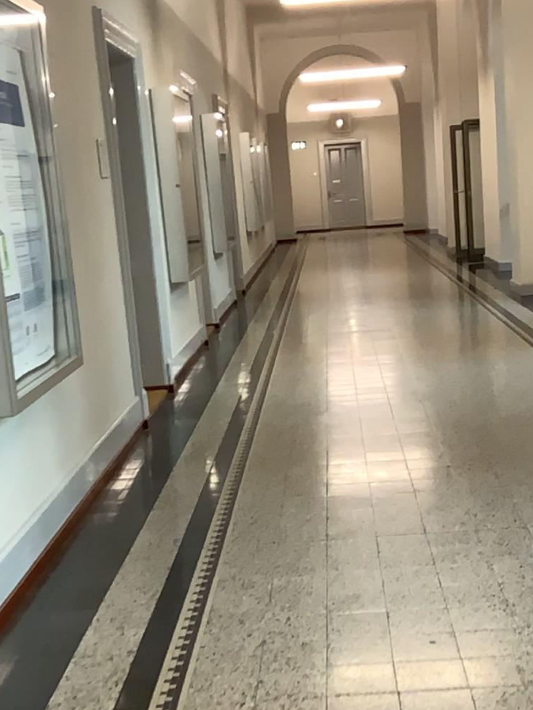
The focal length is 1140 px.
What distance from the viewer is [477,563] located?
412 cm

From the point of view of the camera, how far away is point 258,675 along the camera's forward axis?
3.35 m

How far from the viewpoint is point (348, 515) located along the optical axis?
15.7 feet

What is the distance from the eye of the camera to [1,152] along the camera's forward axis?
423cm

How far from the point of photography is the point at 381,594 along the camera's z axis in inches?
153

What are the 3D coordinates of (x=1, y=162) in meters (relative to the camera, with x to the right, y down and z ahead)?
(-0.97, -0.70, 4.22)

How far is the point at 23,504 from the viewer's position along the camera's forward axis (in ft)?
14.5

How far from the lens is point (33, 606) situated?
13.5 feet

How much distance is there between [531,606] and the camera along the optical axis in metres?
3.68

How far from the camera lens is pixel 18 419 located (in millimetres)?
4370
